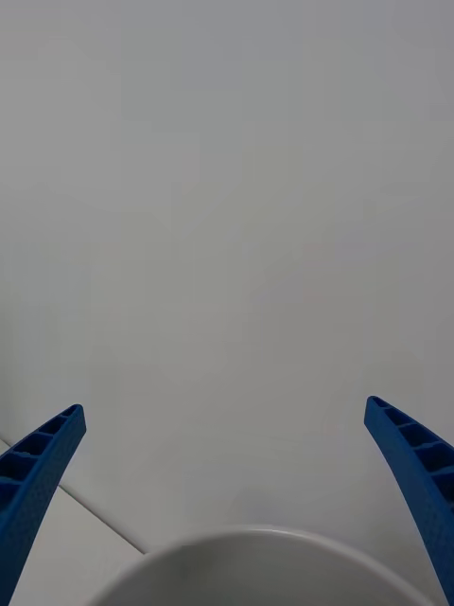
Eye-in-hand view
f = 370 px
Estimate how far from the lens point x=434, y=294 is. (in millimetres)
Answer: About 200 millimetres
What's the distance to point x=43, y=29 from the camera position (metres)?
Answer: About 0.324 metres
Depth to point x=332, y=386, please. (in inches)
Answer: About 9.4 inches
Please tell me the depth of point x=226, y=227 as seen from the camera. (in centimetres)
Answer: About 26.0 centimetres
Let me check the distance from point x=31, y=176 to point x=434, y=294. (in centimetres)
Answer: About 37.2 centimetres
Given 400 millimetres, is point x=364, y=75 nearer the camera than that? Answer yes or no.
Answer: Yes
